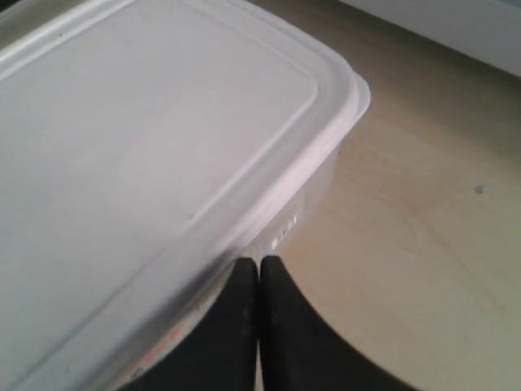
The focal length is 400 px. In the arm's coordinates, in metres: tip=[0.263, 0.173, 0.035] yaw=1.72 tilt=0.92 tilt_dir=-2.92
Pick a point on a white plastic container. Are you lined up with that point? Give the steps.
White plastic container: pixel (147, 138)
Where the gripper would land, going straight down: (266, 326)
Offset right in the image ~ -0.041 m
Offset up in the image ~ 0.052 m
Image right, in the arm's axes = (cos(yaw), sin(yaw)) = (cos(1.72), sin(1.72)) = (-0.149, 0.989)
Image up, in the arm's axes = (-sin(yaw), cos(yaw)) = (-0.989, -0.149)
Move = offset right * image right + offset up * image up = -0.041 * (-0.149, 0.989) + 0.052 * (-0.989, -0.149) = (-0.045, -0.048) m
Goal = tip + move = (0.263, 0.173) + (-0.045, -0.048) = (0.218, 0.125) m
Length of the move = sqrt((-0.045)**2 + (-0.048)**2) = 0.066 m
Lined up (within 0.02 m)? 0.066 >= 0.02, so no
